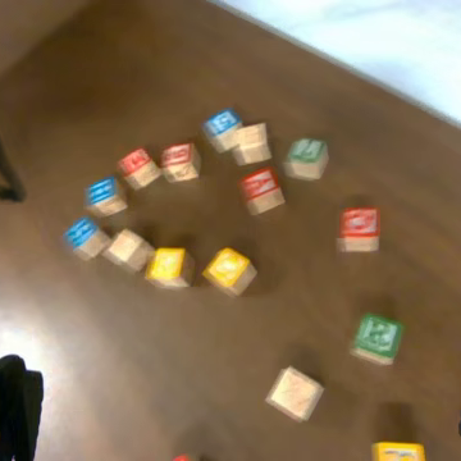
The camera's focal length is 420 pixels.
sideways move to the cube at column 260, row 185:
26 mm to the right
sideways move to the pale neighbour block at column 141, row 172:
114 mm to the left
